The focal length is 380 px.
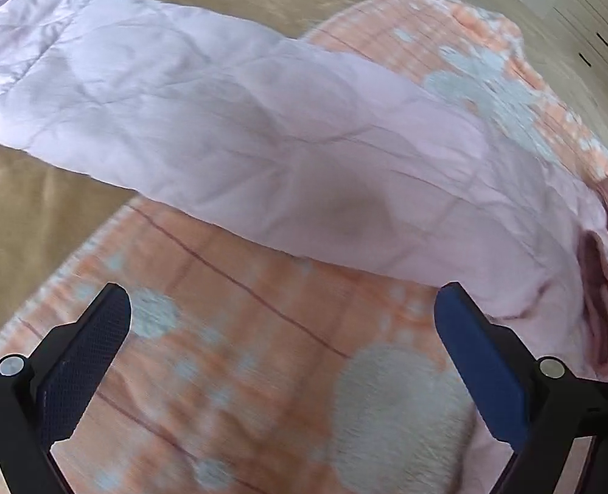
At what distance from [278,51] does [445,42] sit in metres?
0.316

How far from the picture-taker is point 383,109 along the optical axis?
241 mm

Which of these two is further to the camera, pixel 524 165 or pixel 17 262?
pixel 524 165

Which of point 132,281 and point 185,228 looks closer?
point 132,281

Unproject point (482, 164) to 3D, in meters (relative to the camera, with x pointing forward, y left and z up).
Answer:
(0.258, -0.137, 0.058)

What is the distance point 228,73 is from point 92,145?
0.092 metres

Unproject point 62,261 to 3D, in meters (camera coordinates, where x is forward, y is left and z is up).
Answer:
(0.149, 0.111, -0.011)

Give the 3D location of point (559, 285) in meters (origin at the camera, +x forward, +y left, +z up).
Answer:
(0.248, -0.202, -0.039)

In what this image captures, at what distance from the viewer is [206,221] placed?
17.5cm

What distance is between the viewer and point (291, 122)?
197 mm

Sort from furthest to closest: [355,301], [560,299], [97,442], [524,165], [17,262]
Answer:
[524,165] > [560,299] > [355,301] > [17,262] > [97,442]

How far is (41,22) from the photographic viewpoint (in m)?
0.170

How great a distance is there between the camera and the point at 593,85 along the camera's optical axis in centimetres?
95.9

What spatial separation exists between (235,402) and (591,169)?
63.1 centimetres

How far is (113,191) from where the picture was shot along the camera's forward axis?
0.177 meters

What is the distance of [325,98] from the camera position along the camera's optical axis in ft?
0.716

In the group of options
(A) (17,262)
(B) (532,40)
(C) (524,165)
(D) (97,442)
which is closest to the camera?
(D) (97,442)

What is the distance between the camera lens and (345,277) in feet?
0.667

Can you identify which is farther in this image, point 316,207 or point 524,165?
point 524,165

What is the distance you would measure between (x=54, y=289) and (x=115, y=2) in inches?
7.73

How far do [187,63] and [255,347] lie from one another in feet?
0.519

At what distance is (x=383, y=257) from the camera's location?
18.5cm

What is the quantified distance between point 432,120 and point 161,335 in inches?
8.98
